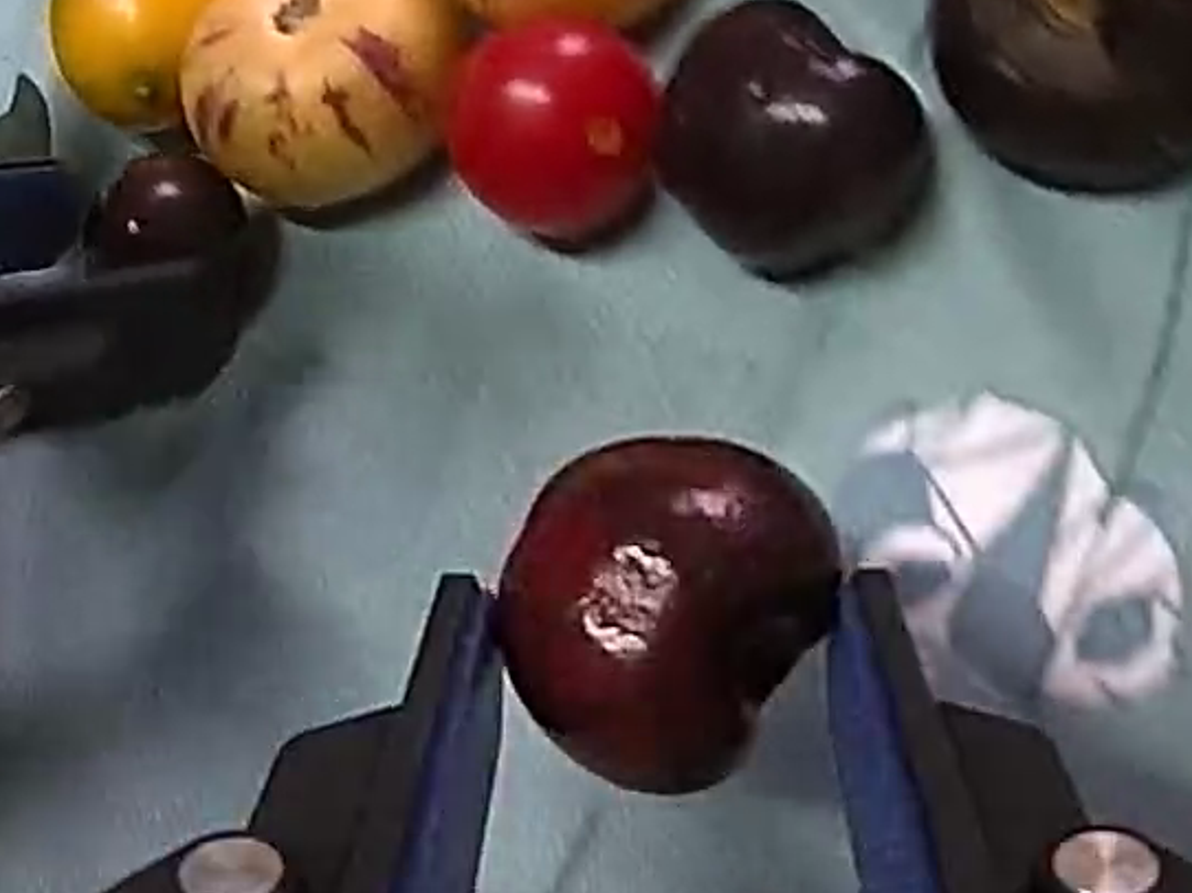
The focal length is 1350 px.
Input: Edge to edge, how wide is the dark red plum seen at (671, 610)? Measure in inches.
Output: approximately 1.1 in
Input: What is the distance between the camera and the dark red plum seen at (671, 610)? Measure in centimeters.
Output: approximately 11.6 cm
